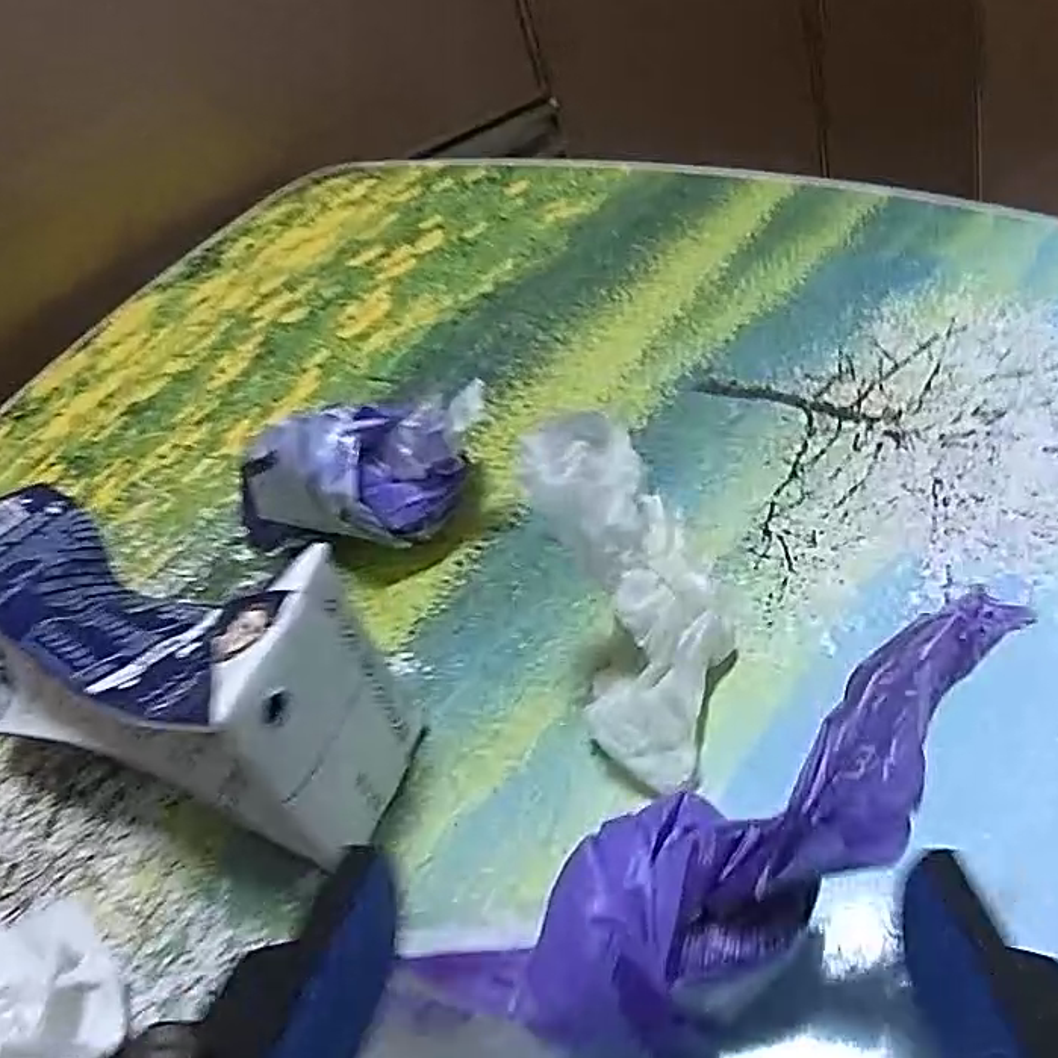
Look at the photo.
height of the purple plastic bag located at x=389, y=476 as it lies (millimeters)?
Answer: 33
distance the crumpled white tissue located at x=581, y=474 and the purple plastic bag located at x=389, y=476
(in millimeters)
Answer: 69
